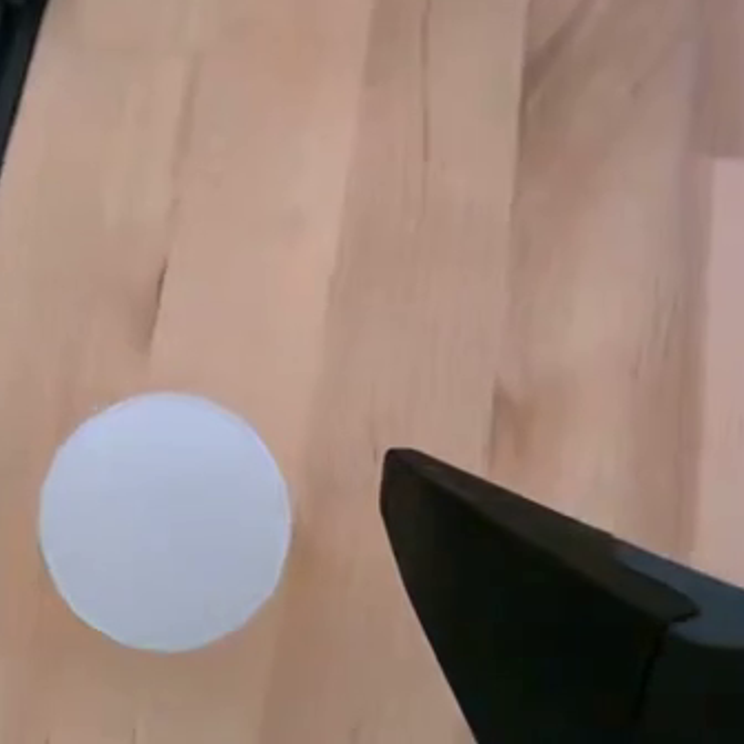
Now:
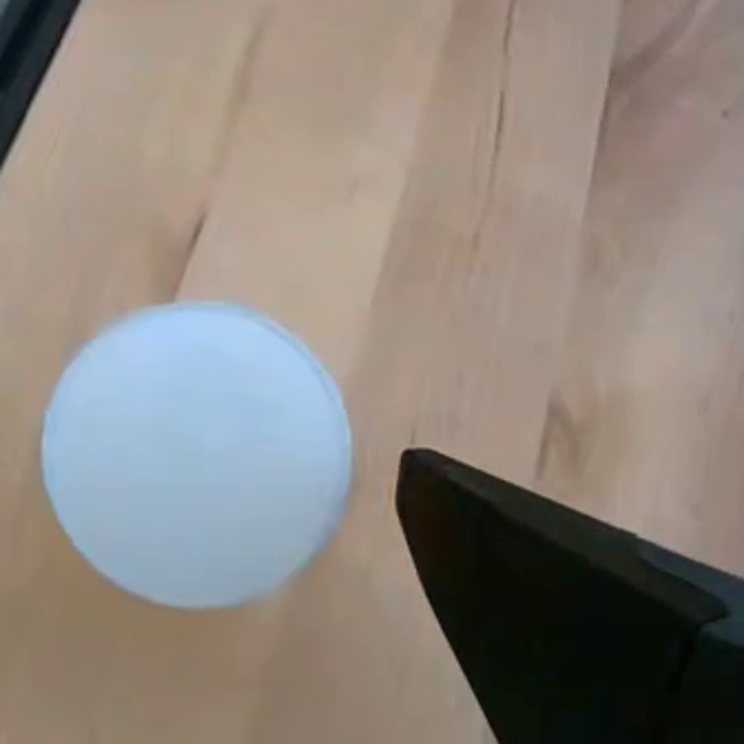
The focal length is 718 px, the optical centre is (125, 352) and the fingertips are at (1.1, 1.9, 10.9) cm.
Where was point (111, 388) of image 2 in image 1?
[91, 479]
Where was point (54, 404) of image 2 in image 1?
[50, 477]
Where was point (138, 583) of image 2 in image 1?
[125, 635]
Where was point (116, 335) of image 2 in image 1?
[95, 426]
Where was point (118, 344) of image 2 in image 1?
[97, 436]
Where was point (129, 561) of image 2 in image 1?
[118, 617]
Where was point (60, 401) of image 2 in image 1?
[54, 482]
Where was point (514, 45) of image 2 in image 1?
[432, 60]
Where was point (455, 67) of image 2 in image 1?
[377, 91]
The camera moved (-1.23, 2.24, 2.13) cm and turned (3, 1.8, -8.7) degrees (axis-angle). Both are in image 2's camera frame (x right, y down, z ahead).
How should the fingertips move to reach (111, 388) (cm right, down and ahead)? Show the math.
Match in image 1: (91, 479)
Lens distortion: small
Corrected for the turn = (91, 479) rotated by (-3, -1.8, 8.7) degrees = (46, 510)
Shift in y = 510 − 388 = 122 px
Pixels from centre = 510 − 352 = 158 px
Depth = (focal length × move down − pixels from centre × move ahead) ÷ shift = (718 × 2.24 − 158 × 2.13) ÷ 122 = (1608.32 − 336.54) ÷ 122 = 1271.78 ÷ 122 = 10.4 cm
Right of the camera = (x − centre x) × depth ÷ focal length = (111 − 125) × 10.4 ÷ 718 = -0.2 cm
Down from the camera = (y − centre y) × depth ÷ focal length = (388 − 352) × 10.4 ÷ 718 = 0.5 cm
Offset = (right, down, depth) − fingertips = (-0.2, 0.5, 10.4) − (1.1, 1.9, 10.9) = (-1.3, -1.4, -0.5) cm
If I closed now, would that point be between the fingertips? maybe
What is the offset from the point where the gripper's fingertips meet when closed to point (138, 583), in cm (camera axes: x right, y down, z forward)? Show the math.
Match in image 1: (125, 635)
Lens distortion: small
Corrected for the turn = (125, 635) rotated by (-3, -1.8, 8.7) degrees = (56, 675)
Shift in y = 675 − 583 = 92 px
Pixels from centre = 675 − 352 = 323 px
Depth = (focal length × move down − pixels from centre × move ahead) ÷ shift = (718 × 2.24 − 323 × 2.13) ÷ 92 = (1608.32 − 687.99) ÷ 92 = 920.33 ÷ 92 = 10.0 cm
Right of the camera = (x − centre x) × depth ÷ focal length = (138 − 125) × 10.0 ÷ 718 = 0.2 cm
Down from the camera = (y − centre y) × depth ÷ focal length = (583 − 352) × 10.0 ÷ 718 = 3.2 cm
Offset = (right, down, depth) − fingertips = (0.2, 3.2, 10.0) − (1.1, 1.9, 10.9) = (-0.9, 1.3, -0.9) cm
If I closed now, would that point be between the fingertips? yes
